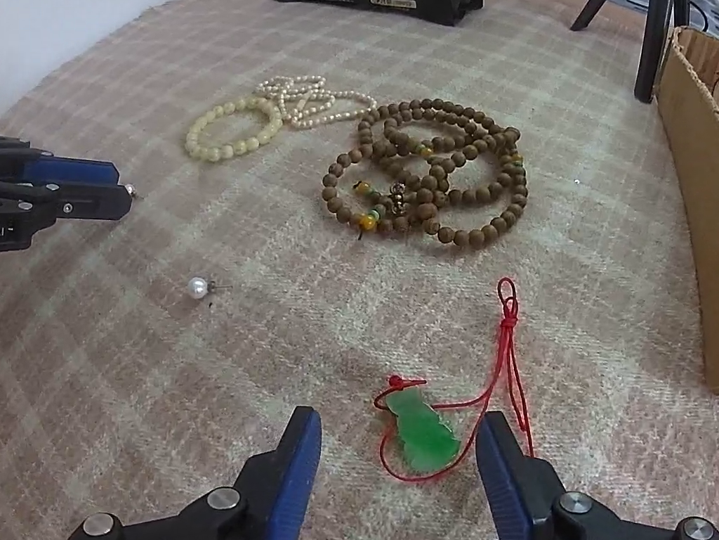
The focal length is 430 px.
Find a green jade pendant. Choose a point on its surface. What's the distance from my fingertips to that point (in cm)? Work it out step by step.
Where the fingertips would meet: pixel (395, 424), depth ~ 12.9 cm
Green jade pendant: pixel (430, 446), depth ~ 13.0 cm
Forward = object depth - fingertip depth = 13.0 - 12.9 = 0.1 cm
Right of the fingertips ~ 1.1 cm
Down from the fingertips ~ 0.7 cm
Total distance = sqrt(forward**2 + right**2 + down**2) = sqrt(0.1**2 + 1.1**2 + 0.7**2) = 1.3 cm
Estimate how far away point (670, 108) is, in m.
0.205
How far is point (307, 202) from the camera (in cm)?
19.1
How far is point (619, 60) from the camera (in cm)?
28.8
